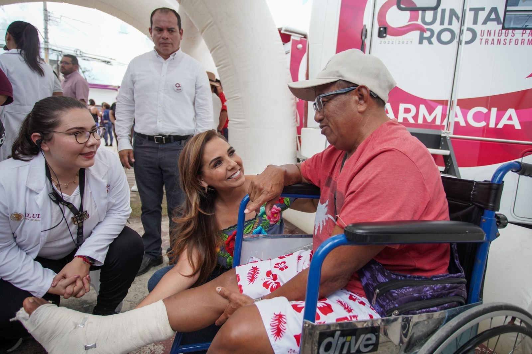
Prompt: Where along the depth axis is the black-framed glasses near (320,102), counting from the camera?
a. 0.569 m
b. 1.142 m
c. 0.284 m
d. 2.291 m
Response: b

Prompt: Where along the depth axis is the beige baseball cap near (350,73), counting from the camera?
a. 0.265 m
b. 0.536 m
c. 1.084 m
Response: c

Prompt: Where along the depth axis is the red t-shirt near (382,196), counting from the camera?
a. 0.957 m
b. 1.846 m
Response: a

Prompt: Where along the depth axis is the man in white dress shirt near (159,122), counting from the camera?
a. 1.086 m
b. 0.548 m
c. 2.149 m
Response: c

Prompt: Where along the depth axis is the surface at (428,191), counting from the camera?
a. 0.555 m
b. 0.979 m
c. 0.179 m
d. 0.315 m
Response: b

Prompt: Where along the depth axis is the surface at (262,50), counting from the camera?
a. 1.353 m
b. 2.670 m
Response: b

